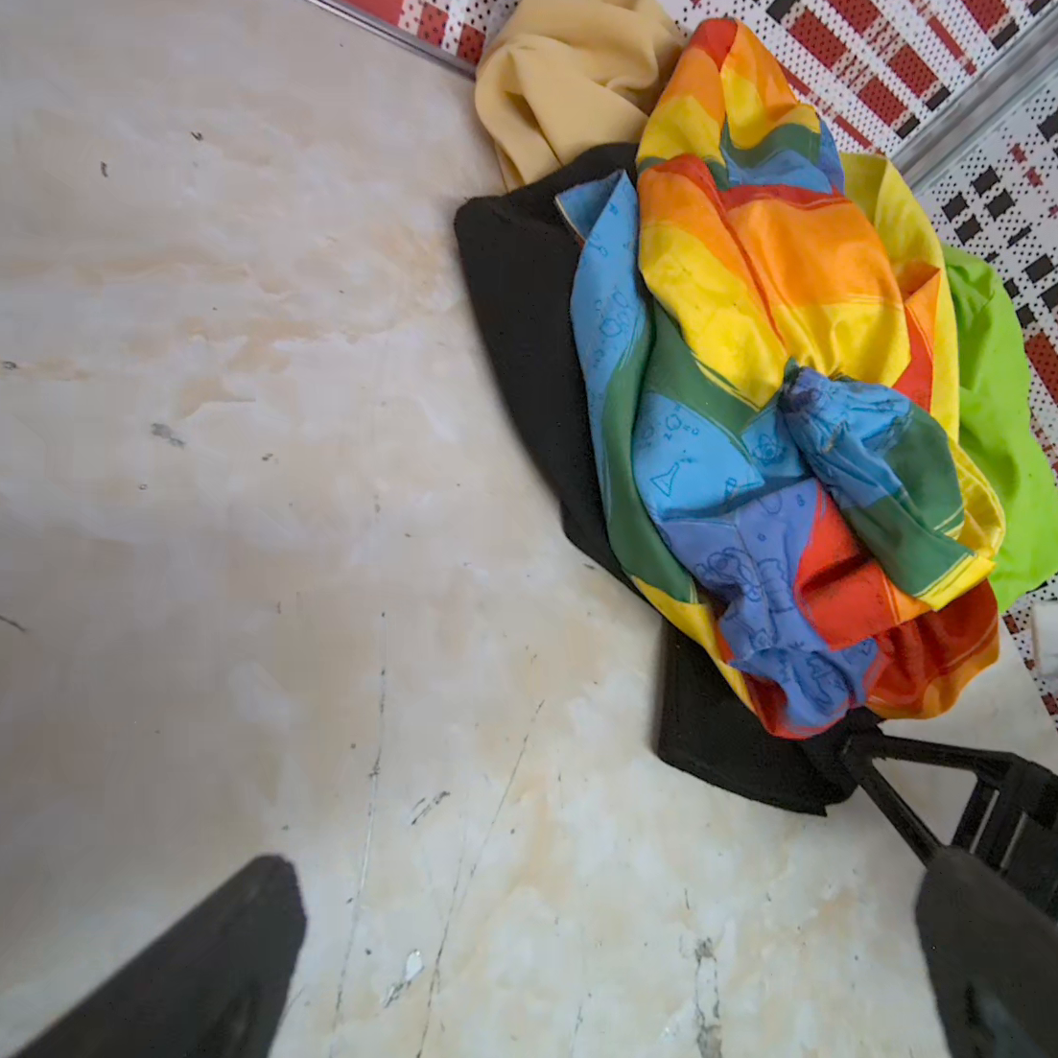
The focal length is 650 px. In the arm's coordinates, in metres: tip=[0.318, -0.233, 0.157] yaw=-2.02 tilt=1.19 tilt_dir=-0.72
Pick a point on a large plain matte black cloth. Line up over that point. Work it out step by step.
Large plain matte black cloth: pixel (515, 240)
Where the gripper would land: (318, 973)
Offset right in the image ≈ 0.010 m
Offset up in the image ≈ 0.302 m
Image right, in the arm's axes = (cos(yaw), sin(yaw)) = (cos(-2.02), sin(-2.02)) = (-0.434, -0.901)
Image up, in the arm's axes = (-sin(yaw), cos(yaw)) = (0.901, -0.434)
Move = offset right × image right + offset up × image up = 0.010 × (-0.434, -0.901) + 0.302 × (0.901, -0.434) = (0.268, -0.140) m
New position = tip + move = (0.318, -0.233) + (0.268, -0.140) = (0.586, -0.373) m
Length of the move = √(0.268² + (-0.140)²) = 0.302 m
Lined up before the move (within 0.02 m)? 0.302 ≥ 0.02, so no
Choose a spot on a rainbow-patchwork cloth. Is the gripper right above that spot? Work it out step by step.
Rainbow-patchwork cloth: pixel (797, 496)
Where the gripper would land: (318, 973)
Offset right in the image ≈ 0.147 m
Offset up in the image ≈ 0.174 m
Image right, in the arm's axes = (cos(yaw), sin(yaw)) = (cos(-2.02), sin(-2.02)) = (-0.434, -0.901)
Image up, in the arm's axes = (-sin(yaw), cos(yaw)) = (0.901, -0.434)
Move = offset right × image right + offset up × image up = 0.147 × (-0.434, -0.901) + 0.174 × (0.901, -0.434) = (0.093, -0.208) m
New position = tip + move = (0.318, -0.233) + (0.093, -0.208) = (0.411, -0.441) m
Length of the move = √(0.093² + (-0.208)²) = 0.228 m
Lined up (within 0.02 m)? 0.228 ≥ 0.02, so no
